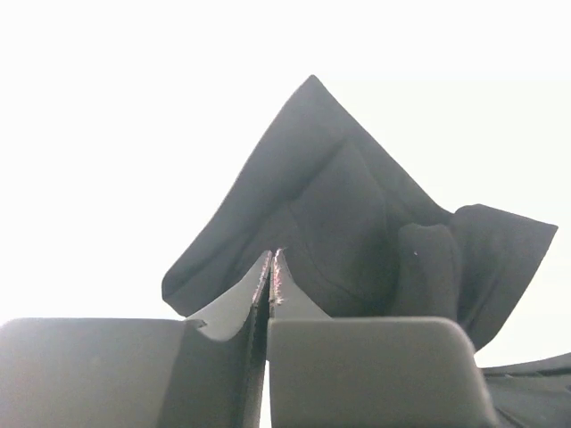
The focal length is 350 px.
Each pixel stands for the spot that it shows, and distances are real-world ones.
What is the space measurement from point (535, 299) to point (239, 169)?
491 millimetres

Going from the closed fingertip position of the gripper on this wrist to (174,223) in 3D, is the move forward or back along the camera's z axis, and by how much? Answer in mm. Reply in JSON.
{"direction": "forward", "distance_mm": 66}

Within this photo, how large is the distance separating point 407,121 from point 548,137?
210 mm

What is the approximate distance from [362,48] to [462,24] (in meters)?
0.10

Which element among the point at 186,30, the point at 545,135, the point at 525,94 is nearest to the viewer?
the point at 186,30

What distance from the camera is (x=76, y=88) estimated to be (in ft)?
0.56

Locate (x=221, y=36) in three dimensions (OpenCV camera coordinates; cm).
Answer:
(-3.5, -10.0, 19.1)

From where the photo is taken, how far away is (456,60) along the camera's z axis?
0.27 metres

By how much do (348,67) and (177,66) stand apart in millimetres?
111

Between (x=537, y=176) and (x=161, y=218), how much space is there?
399mm

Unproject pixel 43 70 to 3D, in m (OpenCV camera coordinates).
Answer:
(-0.113, -0.068, 0.162)

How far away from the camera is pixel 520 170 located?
367mm

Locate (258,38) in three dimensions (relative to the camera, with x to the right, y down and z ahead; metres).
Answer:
(-0.016, -0.103, 0.200)

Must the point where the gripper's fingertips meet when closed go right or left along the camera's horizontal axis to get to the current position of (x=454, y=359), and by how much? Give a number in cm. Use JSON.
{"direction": "right", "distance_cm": 2.1}

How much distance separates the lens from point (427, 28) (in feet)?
0.82

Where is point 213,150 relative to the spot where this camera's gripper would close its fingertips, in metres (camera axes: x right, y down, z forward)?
(-0.037, -0.057, 0.062)

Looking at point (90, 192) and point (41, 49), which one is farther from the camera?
point (90, 192)

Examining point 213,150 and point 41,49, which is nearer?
point 41,49

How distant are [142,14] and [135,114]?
49mm

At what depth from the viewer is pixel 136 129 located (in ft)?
0.62

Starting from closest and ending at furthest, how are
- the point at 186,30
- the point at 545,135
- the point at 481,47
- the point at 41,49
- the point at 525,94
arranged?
the point at 41,49 → the point at 186,30 → the point at 481,47 → the point at 525,94 → the point at 545,135

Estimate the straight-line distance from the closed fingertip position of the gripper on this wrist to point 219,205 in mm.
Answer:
87

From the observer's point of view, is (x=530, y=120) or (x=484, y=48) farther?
(x=530, y=120)

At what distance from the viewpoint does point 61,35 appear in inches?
6.32

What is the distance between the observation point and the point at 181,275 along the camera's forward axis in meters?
0.21

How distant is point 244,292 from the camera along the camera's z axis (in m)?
0.10

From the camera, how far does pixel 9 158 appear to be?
0.549 feet
